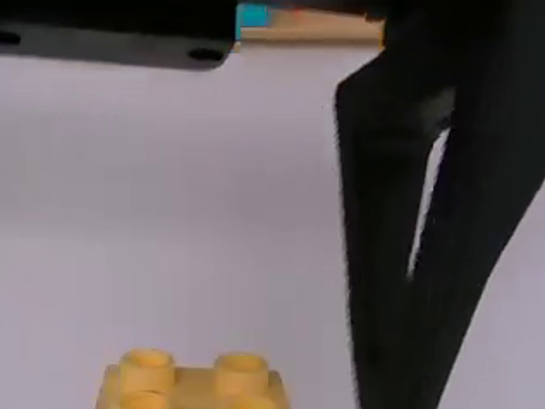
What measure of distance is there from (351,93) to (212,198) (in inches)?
9.81

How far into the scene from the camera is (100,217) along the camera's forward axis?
0.380 meters

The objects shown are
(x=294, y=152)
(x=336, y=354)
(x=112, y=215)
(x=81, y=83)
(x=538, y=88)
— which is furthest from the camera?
(x=81, y=83)

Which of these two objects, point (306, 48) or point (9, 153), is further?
point (306, 48)

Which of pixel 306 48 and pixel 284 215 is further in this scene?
pixel 306 48

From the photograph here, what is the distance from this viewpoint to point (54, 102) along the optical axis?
429 mm

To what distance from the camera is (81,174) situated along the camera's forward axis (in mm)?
397

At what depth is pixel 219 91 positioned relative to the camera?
0.434 meters

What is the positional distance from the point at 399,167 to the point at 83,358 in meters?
0.245

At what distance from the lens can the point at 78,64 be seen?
1.468ft

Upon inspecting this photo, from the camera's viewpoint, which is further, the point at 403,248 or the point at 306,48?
the point at 306,48

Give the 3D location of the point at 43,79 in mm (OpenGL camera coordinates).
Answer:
(-153, 84, -439)

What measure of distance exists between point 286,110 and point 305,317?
0.456 ft

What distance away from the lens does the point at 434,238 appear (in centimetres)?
10.7

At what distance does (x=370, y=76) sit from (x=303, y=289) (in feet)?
0.757

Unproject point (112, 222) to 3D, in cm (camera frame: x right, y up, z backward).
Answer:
(-9.1, -1.0, -37.8)

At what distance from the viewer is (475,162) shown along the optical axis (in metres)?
0.099

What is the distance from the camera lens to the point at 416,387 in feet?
0.356

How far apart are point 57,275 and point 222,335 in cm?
9.8

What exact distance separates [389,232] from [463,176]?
34 mm

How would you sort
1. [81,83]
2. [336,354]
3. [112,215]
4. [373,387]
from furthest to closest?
[81,83], [112,215], [336,354], [373,387]

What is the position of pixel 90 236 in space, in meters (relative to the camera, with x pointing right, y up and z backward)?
(-0.103, -0.018, -0.374)

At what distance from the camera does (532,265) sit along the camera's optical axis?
1.211 ft
